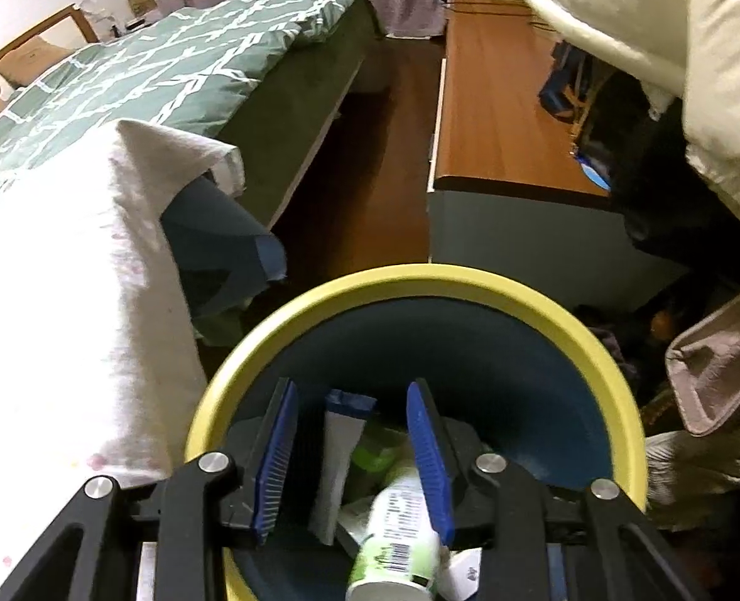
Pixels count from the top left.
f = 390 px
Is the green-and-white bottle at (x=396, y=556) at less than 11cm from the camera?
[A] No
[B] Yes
[A]
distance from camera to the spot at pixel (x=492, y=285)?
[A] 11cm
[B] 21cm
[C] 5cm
[B]
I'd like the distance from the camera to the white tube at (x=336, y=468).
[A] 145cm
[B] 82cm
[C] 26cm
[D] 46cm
[C]
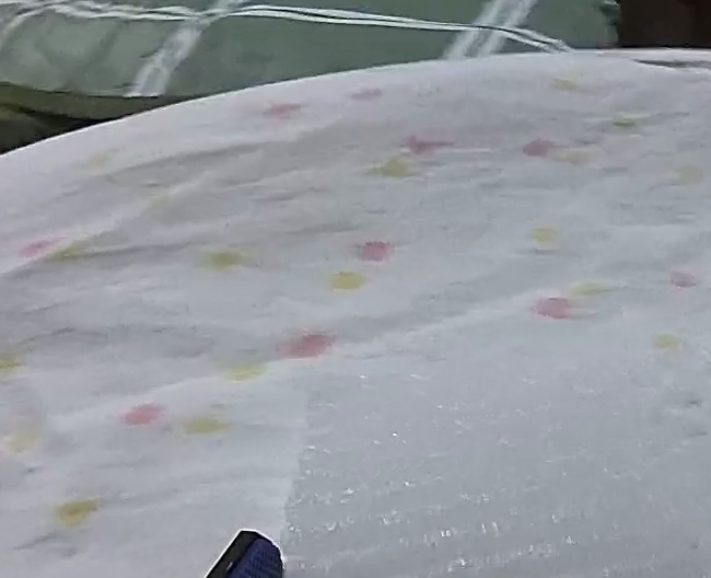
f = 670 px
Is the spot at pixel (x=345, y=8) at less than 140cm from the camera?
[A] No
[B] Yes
[B]
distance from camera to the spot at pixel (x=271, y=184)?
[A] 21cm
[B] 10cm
[A]
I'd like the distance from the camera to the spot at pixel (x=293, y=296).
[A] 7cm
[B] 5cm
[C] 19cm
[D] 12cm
[C]
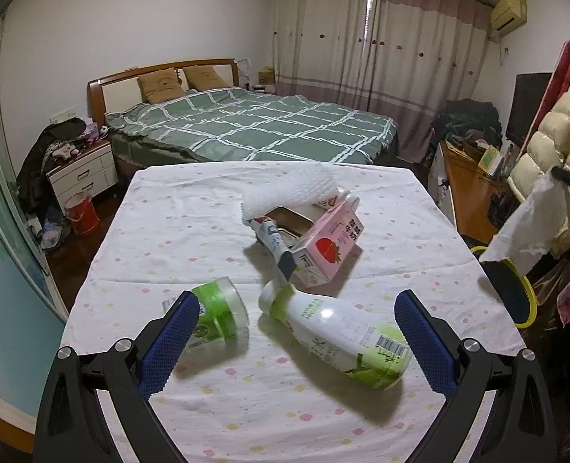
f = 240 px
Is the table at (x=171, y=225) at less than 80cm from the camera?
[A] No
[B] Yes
[B]
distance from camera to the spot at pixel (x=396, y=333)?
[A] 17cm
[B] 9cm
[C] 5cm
[A]
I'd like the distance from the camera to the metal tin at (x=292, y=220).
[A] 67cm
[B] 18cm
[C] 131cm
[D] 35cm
[D]
